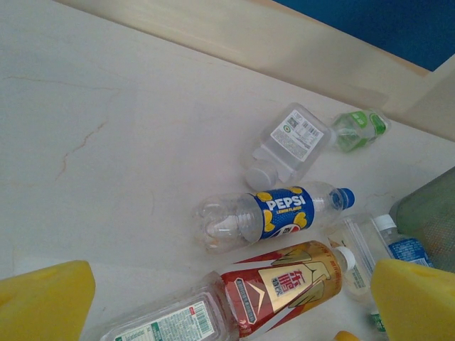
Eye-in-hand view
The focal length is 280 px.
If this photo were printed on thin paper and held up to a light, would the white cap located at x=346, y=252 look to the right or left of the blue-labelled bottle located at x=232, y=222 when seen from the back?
Left.
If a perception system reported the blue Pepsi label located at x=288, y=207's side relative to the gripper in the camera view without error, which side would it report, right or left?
Right.
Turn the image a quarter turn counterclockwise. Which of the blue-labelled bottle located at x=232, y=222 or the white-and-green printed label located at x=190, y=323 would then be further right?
The white-and-green printed label.
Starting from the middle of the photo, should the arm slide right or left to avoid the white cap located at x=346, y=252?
Left.
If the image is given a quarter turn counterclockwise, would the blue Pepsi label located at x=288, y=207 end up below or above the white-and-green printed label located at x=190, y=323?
Above.
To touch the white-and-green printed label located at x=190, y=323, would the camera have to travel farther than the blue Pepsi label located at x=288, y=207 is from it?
No.
